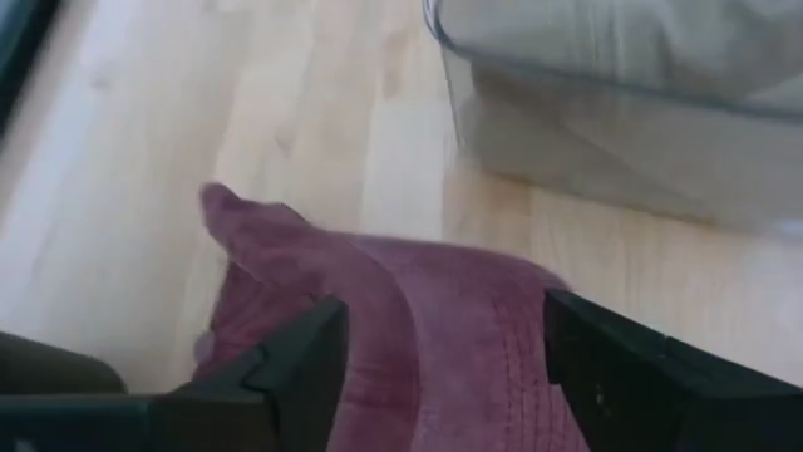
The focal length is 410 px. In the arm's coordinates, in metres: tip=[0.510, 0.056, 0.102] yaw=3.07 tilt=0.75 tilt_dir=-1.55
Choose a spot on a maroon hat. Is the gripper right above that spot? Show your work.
Maroon hat: pixel (461, 299)
Where the gripper would land: (443, 345)
Offset right in the picture ≈ 0.008 m
Offset up in the picture ≈ 0.017 m
Picture right, in the arm's axes = (cos(yaw), sin(yaw)) = (cos(3.07), sin(3.07)) = (-0.997, 0.072)
Picture up, in the arm's axes = (-sin(yaw), cos(yaw)) = (-0.072, -0.997)
Move = offset right × picture right + offset up × picture up = 0.008 × (-0.997, 0.072) + 0.017 × (-0.072, -0.997) = (-0.009, -0.016) m
Goal = tip + move = (0.510, 0.056) + (-0.009, -0.016) = (0.501, 0.040) m
Length of the move = √((-0.009)² + (-0.016)²) = 0.018 m
Lined up (within 0.02 m)? 0.018 < 0.02, so yes
